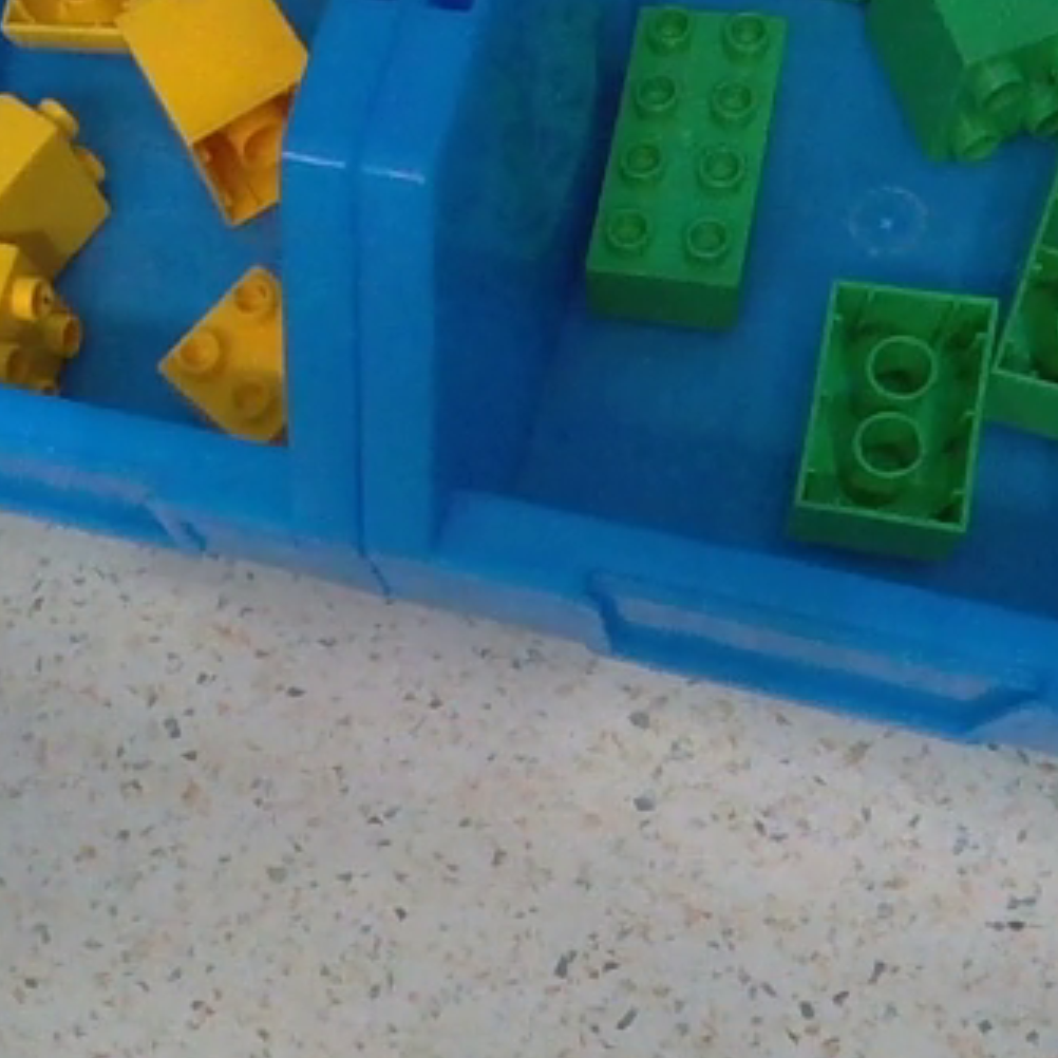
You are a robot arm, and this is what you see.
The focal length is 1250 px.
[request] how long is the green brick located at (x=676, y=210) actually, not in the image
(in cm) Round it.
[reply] 7 cm
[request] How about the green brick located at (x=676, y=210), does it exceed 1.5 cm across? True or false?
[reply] true
